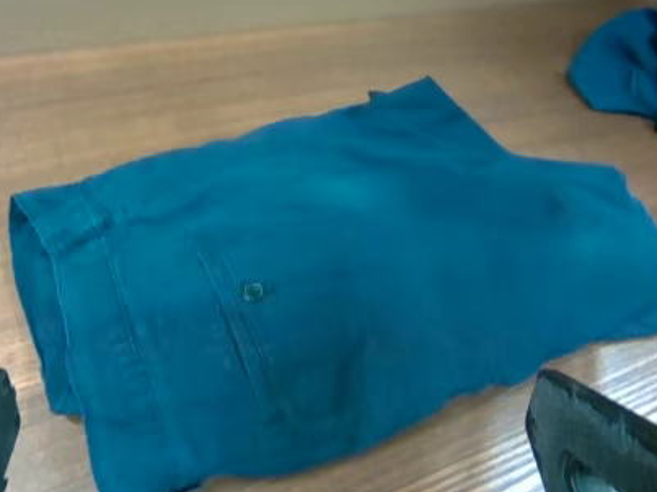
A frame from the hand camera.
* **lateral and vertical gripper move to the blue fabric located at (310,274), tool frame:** Right 2.2 cm and down 11.3 cm
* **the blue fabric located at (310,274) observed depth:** 33.6 cm
